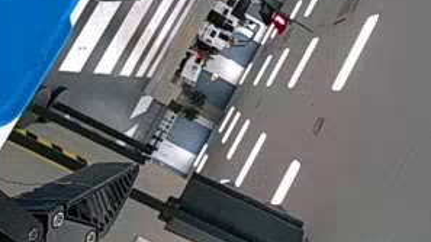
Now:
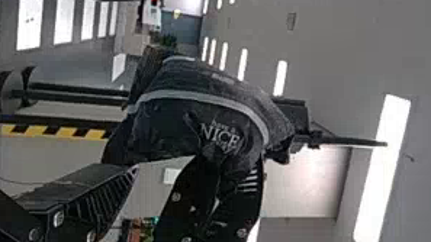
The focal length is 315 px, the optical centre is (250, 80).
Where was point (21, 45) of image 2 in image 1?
[64, 67]
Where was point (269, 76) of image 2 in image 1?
[279, 170]
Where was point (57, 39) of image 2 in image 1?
[98, 69]
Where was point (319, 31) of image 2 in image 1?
[342, 147]
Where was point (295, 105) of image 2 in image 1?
[292, 223]
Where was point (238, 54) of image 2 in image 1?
[256, 136]
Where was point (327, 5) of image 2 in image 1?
[357, 124]
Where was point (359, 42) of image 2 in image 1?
[379, 175]
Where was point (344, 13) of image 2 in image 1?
[372, 140]
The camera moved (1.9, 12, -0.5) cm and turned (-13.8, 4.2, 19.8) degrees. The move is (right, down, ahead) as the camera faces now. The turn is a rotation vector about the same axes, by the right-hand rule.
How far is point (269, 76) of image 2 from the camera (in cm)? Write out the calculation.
Same point in image 1: (279, 170)
Lens distortion: small
With the camera's turn undone = (279, 170) rotated by (13.8, -4.2, -19.8) degrees = (270, 82)
Parallax in y = 82 - 76 = 6 px, too small to triangulate
Depth ≈ 499.3 cm
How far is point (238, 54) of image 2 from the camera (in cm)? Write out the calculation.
Same point in image 1: (256, 136)
Lens distortion: small
With the camera's turn undone = (256, 136) rotated by (13.8, -4.2, -19.8) degrees = (239, 60)
Parallax in y = 60 - 54 = 6 px, too small to triangulate
Depth ≈ 709.3 cm
